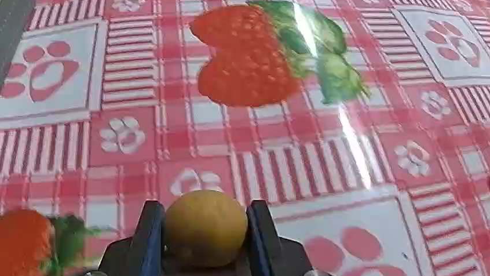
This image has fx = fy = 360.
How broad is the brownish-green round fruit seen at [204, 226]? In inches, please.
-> 1.0 in
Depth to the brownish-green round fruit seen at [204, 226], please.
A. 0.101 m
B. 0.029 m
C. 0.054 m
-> A
